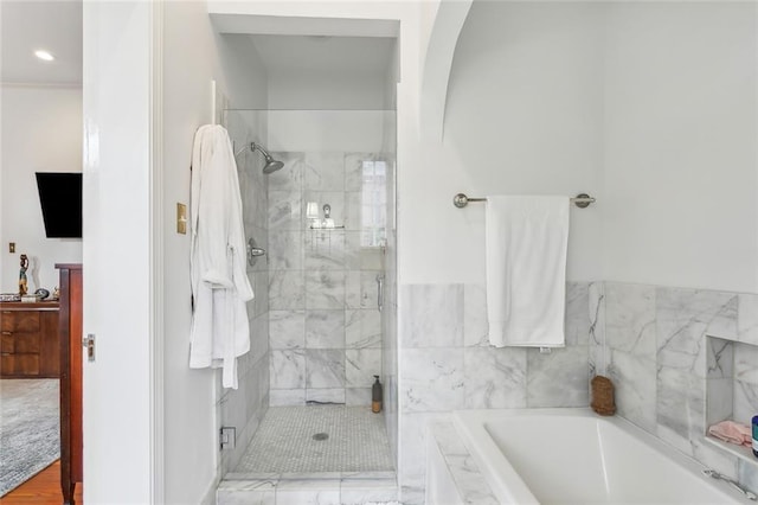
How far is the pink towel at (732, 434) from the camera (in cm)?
132.8
